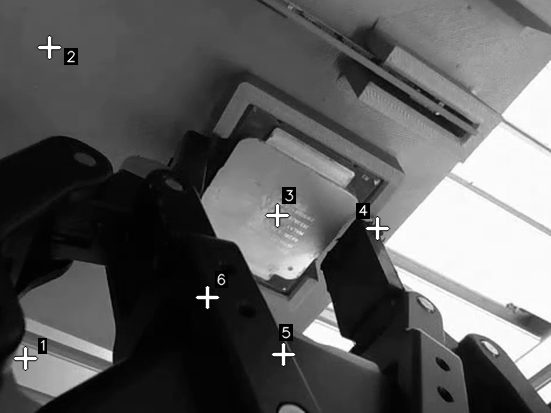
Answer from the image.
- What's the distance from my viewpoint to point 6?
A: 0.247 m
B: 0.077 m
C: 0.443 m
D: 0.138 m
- B
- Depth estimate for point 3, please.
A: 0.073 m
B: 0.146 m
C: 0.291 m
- B
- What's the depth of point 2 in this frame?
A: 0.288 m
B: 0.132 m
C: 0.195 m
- B
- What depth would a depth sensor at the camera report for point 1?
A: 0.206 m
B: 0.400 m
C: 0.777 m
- A
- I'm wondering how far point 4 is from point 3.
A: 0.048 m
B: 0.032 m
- B
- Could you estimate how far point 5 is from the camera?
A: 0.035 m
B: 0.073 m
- B
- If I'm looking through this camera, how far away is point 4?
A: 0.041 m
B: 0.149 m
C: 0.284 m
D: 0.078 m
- B
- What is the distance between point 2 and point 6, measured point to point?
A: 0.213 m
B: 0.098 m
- B
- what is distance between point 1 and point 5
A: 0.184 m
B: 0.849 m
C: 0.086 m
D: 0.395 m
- A
